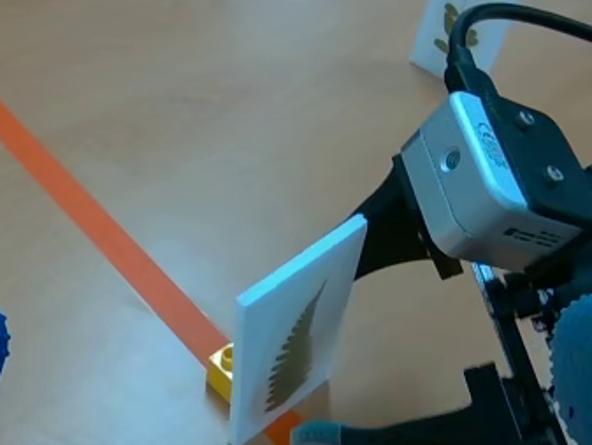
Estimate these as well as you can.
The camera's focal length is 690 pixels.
Need depth of the card near x=299, y=329 from the camera.
=> That's 27.6 cm.
how far away is pixel x=9, y=292 from the camera in this shot
=> About 34.3 cm from the camera.
From this vantage point, how far off is pixel x=332, y=236?
=> The camera is 25.8 cm from pixel x=332, y=236.
what is distance of pixel x=269, y=412 to the camera
=> I'd estimate 30.5 cm.
Report the depth value at pixel x=322, y=438.
=> Depth: 26.3 cm.
